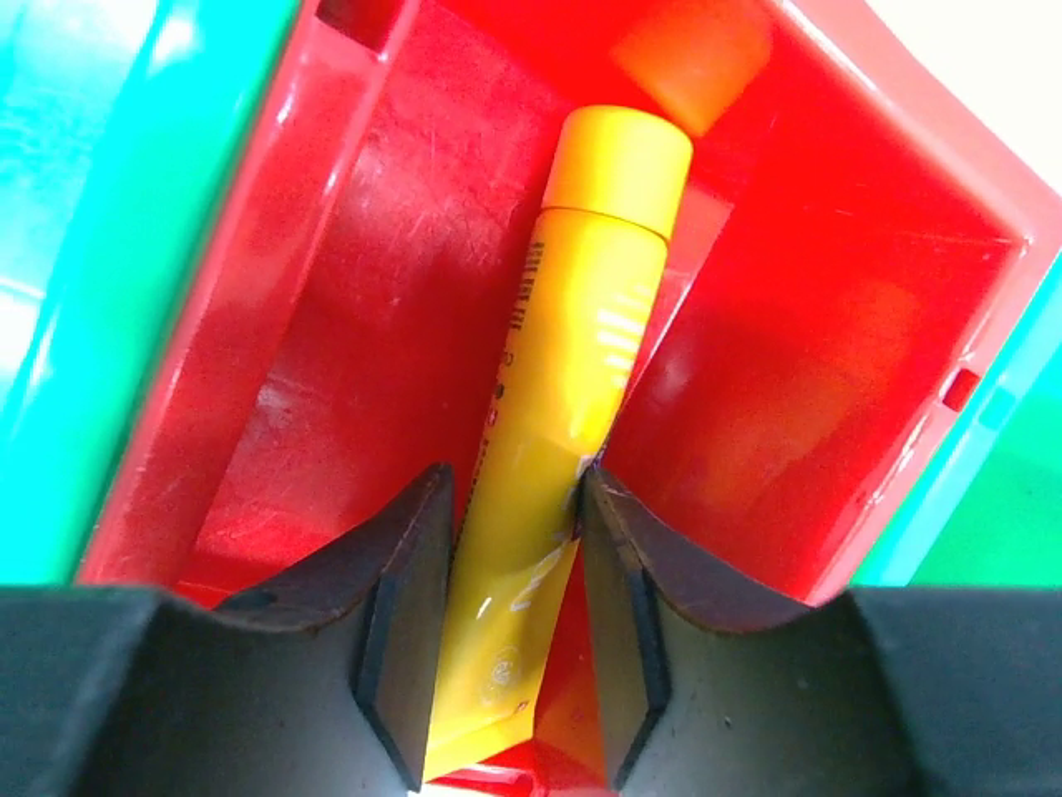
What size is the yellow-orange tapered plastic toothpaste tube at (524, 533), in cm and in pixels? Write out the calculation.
True size ≈ 13.9 cm
Opposite edges: (464, 765), (634, 111)
Size in the image = sqrt((634 - 464)^2 + (765 - 111)^2) = 676 px
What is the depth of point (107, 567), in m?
0.073
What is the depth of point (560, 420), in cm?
12.6
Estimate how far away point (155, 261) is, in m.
0.065
